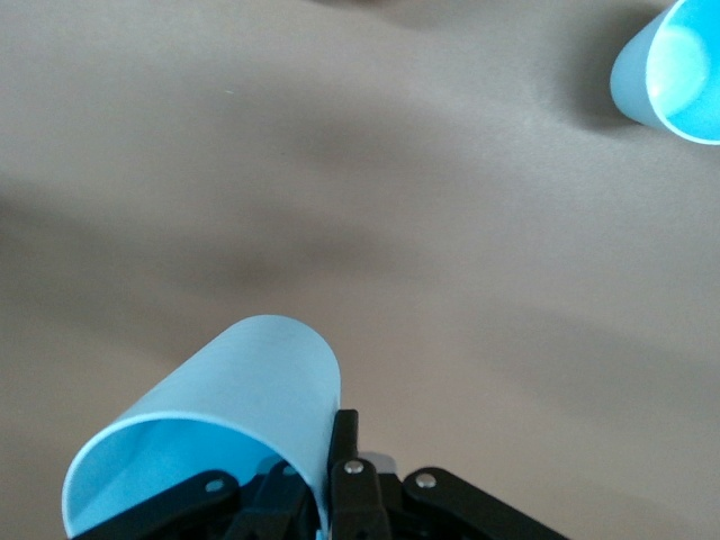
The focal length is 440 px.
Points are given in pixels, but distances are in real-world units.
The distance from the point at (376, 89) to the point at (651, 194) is 8 inches.
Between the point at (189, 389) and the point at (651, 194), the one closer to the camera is the point at (189, 389).
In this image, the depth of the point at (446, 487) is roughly 4 inches.
